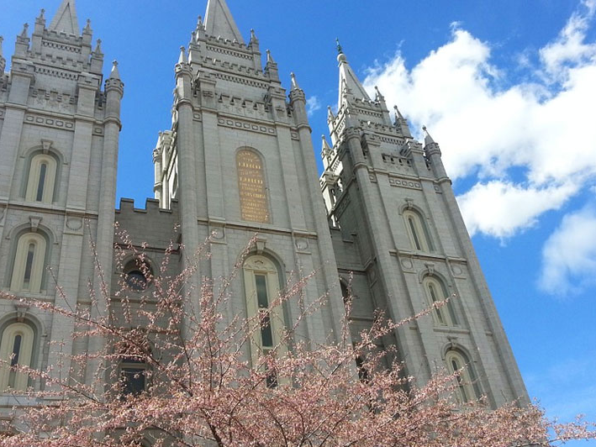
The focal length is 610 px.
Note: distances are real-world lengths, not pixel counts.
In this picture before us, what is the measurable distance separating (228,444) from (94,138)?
19.9 m

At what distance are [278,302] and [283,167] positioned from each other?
1719cm

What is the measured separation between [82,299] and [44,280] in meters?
1.75

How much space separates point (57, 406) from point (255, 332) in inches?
333

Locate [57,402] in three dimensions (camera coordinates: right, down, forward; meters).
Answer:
(-7.49, 5.59, 18.80)

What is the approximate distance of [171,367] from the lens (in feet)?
40.9

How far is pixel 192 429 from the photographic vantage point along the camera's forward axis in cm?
1252

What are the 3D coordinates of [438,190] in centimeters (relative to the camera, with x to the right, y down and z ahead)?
(805, -191, 3502)

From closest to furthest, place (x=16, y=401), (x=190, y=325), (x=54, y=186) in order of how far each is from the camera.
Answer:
(x=16, y=401), (x=190, y=325), (x=54, y=186)

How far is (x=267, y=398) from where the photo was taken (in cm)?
1250

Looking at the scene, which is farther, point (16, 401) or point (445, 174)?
point (445, 174)

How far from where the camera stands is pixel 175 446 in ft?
62.2

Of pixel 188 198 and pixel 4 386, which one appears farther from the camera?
pixel 188 198

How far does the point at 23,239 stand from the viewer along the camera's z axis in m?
23.2

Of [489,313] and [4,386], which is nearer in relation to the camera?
[4,386]

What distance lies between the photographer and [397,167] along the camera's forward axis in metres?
35.5

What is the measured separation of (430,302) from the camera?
29412mm

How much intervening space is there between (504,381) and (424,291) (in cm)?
535

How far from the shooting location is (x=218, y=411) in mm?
11008

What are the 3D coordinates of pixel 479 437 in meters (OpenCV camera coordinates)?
(4.23, 4.99, 14.24)

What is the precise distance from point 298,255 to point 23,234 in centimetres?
1128

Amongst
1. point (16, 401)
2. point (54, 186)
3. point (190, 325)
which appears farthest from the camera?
point (54, 186)

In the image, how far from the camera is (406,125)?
131 feet
